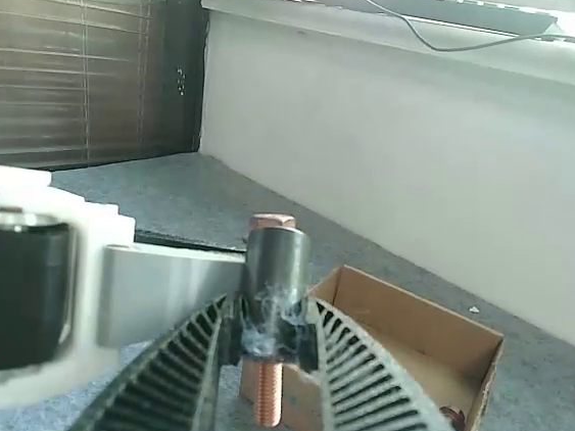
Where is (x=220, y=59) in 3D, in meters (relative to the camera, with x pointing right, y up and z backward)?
(-0.108, 0.251, -0.745)

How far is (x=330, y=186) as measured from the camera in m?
0.632

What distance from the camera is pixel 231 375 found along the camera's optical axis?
0.364 meters

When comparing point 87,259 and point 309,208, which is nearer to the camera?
point 87,259

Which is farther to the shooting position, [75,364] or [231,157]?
[231,157]

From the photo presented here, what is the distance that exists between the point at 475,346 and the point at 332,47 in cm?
39.2

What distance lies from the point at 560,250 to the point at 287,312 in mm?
419

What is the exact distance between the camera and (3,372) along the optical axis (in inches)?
3.89

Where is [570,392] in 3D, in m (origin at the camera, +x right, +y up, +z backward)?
(0.244, -0.153, -0.393)

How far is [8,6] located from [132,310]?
0.627 meters

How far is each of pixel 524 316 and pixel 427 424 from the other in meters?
0.465

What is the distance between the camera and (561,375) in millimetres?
411

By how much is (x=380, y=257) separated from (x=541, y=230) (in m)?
0.182

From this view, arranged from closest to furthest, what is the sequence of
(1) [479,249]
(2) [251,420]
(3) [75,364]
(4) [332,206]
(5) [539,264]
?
(3) [75,364] → (2) [251,420] → (5) [539,264] → (1) [479,249] → (4) [332,206]

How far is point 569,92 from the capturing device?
1.333 ft

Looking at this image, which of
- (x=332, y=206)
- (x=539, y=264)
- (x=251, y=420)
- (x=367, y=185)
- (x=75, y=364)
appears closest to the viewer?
(x=75, y=364)

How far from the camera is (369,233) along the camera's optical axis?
0.601 metres

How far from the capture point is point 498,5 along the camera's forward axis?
424 millimetres

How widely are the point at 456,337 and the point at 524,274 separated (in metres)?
0.138

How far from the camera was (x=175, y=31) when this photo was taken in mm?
740

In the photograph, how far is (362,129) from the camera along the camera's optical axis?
0.577 m

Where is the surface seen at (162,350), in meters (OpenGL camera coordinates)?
(-0.026, -0.028, -0.097)

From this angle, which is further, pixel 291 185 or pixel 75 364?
pixel 291 185
